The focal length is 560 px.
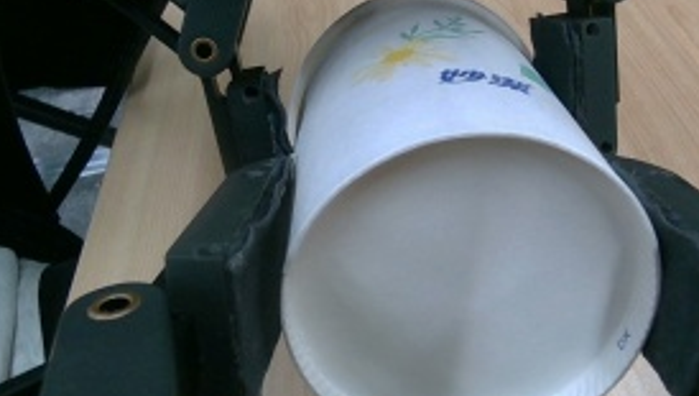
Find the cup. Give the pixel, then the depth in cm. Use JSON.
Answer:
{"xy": [463, 284], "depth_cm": 7.6}

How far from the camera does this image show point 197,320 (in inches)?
2.78

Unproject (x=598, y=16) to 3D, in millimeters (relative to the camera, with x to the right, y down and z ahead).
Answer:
(55, -40, 116)

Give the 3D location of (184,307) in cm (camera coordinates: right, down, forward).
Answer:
(-2.0, 1.3, 7.0)

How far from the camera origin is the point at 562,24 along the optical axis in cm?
11.5

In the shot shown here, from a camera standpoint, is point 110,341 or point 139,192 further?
point 139,192

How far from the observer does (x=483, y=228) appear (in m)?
0.072

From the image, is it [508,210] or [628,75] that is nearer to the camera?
[508,210]

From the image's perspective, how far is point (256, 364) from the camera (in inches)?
3.06

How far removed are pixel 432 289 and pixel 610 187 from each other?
0.089 feet

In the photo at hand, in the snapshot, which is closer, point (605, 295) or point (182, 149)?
point (605, 295)

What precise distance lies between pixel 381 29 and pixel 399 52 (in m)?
0.014

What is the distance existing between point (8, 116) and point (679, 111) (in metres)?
0.435

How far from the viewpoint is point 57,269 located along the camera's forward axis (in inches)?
13.36

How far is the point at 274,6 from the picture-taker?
1.351ft

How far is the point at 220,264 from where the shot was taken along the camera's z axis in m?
0.068

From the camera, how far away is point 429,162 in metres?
0.069

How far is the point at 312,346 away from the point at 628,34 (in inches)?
12.37
